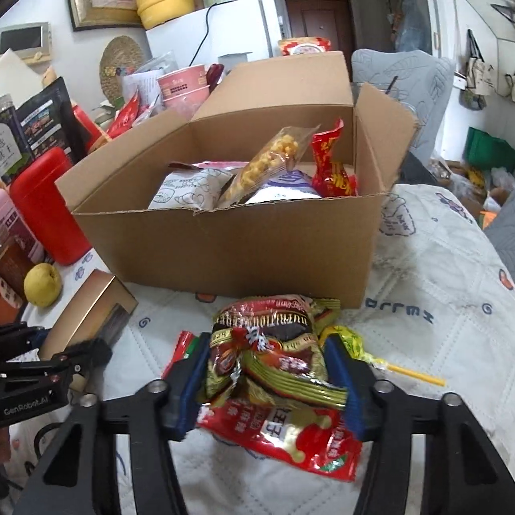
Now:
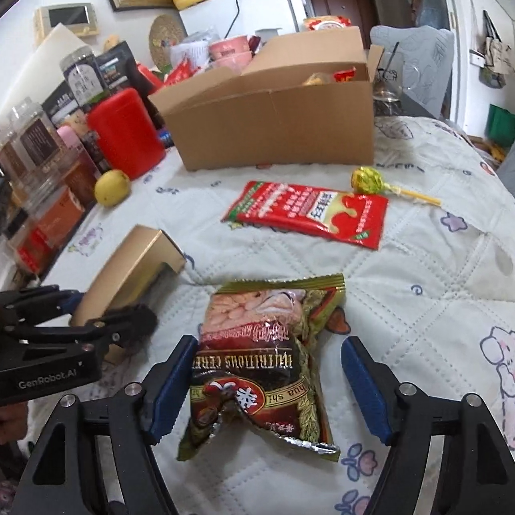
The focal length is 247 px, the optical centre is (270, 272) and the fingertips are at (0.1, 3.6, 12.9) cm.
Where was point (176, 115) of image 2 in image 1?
[83, 216]
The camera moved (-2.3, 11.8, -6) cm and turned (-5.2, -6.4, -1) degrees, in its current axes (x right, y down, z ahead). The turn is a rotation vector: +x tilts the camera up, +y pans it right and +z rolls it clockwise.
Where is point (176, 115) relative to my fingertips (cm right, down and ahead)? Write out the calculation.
Match in image 1: (83, 216)
Lens distortion: too large to triangulate
Depth by eye ≈ 22.4 cm
Right of the camera ≈ -10.7 cm
Down from the camera ≈ -17.8 cm
From the fingertips = (right, down, depth) - fingertips = (-10.7, -17.8, 22.4) - (0.1, 3.6, 12.9) = (-10.8, -21.4, 9.5) cm
Between the fingers? no
